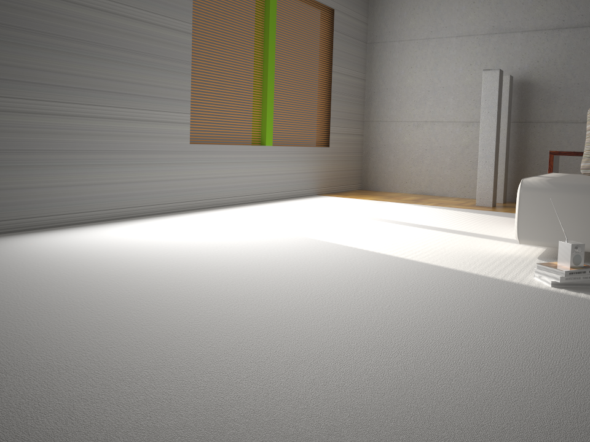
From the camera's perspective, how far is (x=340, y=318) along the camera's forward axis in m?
2.26

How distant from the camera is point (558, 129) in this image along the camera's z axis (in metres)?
6.98

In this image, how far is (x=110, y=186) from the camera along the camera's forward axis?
4.60 m

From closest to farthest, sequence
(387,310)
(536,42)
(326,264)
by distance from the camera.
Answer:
(387,310), (326,264), (536,42)

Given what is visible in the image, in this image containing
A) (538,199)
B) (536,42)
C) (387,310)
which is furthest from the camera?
(536,42)

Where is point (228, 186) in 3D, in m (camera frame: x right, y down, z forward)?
(-0.72, -0.37, 5.89)

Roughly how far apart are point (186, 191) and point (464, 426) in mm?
4286

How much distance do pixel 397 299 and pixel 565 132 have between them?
5544 millimetres

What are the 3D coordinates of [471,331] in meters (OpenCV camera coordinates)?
(0.69, 0.43, 2.15)

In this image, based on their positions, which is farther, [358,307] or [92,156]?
[92,156]

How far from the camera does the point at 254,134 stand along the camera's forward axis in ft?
20.6

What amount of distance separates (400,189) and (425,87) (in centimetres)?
158

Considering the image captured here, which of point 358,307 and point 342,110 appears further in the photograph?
point 342,110

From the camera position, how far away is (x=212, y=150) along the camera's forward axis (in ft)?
18.4

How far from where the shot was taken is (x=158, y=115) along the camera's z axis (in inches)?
195

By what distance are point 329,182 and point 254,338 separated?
5.85 m

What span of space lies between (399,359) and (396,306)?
61 cm

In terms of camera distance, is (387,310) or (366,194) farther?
(366,194)

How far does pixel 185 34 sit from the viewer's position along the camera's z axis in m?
5.09

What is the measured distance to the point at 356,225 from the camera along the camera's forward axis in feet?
15.8

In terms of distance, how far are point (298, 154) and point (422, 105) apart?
2255 mm

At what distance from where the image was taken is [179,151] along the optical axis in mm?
5211

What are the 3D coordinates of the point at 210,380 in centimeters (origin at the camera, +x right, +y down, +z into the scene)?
(-25, 47, 166)
